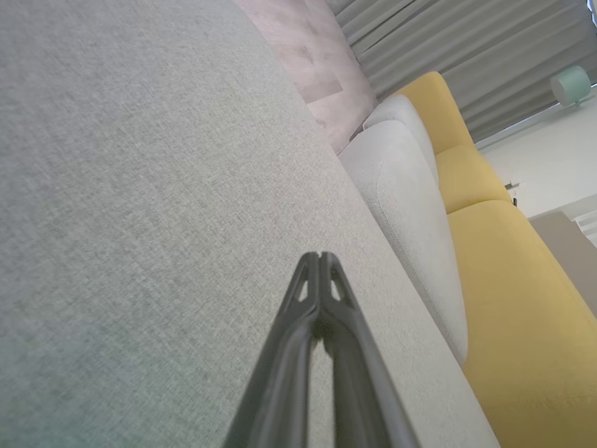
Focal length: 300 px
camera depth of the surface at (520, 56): 282.3 cm
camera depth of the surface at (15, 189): 10.7 cm
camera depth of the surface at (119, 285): 12.0 cm
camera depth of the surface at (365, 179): 69.9 cm
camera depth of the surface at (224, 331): 14.6 cm
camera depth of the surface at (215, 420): 12.6 cm
